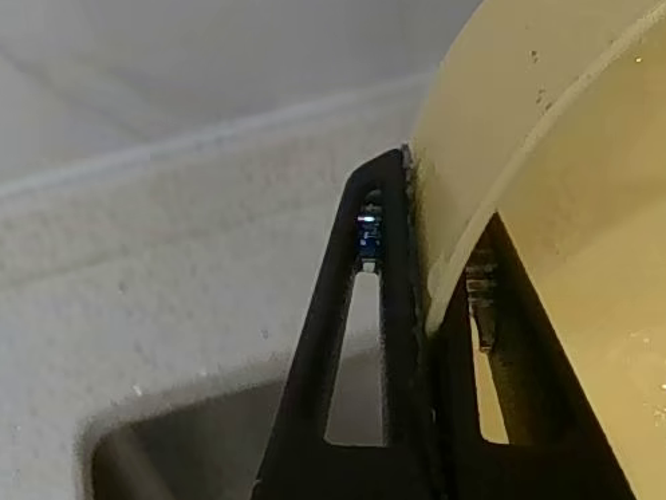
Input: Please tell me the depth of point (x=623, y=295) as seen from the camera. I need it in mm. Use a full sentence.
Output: The range from the camera to point (x=623, y=295) is 182 mm.
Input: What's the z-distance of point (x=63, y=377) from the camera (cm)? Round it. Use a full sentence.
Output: From where the picture was taken, point (x=63, y=377) is about 37 cm away.
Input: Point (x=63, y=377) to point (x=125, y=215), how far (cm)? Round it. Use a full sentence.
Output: Going straight from point (x=63, y=377) to point (x=125, y=215) covers 10 cm.
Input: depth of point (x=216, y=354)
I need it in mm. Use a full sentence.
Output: The distance from the camera to point (x=216, y=354) is 367 mm.
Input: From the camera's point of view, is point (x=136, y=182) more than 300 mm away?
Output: Yes.
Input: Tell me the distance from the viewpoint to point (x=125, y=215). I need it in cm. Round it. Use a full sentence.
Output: From where the picture was taken, point (x=125, y=215) is about 44 cm away.
